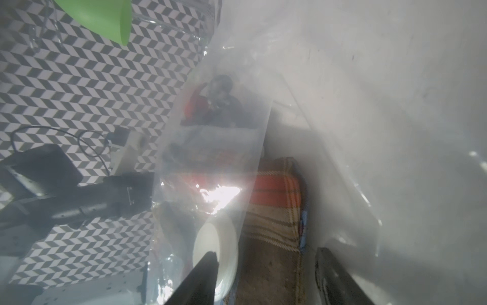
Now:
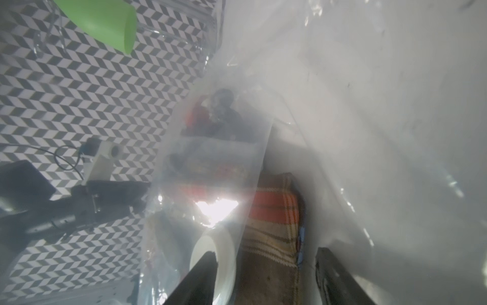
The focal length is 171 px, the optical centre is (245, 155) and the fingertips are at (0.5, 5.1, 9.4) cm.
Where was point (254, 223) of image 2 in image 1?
[255, 209]
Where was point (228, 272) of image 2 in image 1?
[230, 259]
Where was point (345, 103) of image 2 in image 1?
[349, 77]
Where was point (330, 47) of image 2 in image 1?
[334, 19]
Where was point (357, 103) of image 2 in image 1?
[363, 77]
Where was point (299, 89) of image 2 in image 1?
[300, 68]
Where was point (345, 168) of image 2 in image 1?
[351, 147]
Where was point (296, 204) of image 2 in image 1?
[297, 187]
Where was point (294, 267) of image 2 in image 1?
[296, 251]
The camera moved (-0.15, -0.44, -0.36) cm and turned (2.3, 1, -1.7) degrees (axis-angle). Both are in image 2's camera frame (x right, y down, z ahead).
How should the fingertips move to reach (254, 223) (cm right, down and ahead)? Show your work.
Same point in image 1: (255, 209)
Lens distortion: small
Corrected for the turn = (255, 209) rotated by (-2.3, -1, 1.7) degrees = (250, 217)
Disparity in y = 217 - 223 = -6 px, too small to triangulate
Depth: about 12.3 cm
Right of the camera: about 0.7 cm
Down from the camera: about 4.6 cm
From the fingertips = (right, down, depth) - fingertips = (0.7, 4.6, 12.3) - (0.5, 5.1, 9.4) = (0.2, -0.5, 2.9) cm
Would closing now pinch that exact spot? no
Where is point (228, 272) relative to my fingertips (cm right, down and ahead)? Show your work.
Same point in image 1: (230, 259)
Lens distortion: small
Corrected for the turn = (230, 259) rotated by (-2.3, -1, 1.7) degrees = (223, 268)
Disparity in x = 223 - 228 = -5 px, too small to triangulate
Depth: about 11.1 cm
Right of the camera: about -1.1 cm
Down from the camera: about 7.1 cm
From the fingertips = (right, down, depth) - fingertips = (-1.1, 7.1, 11.1) - (0.5, 5.1, 9.4) = (-1.6, 2.0, 1.7) cm
Would closing now pinch that exact spot? no
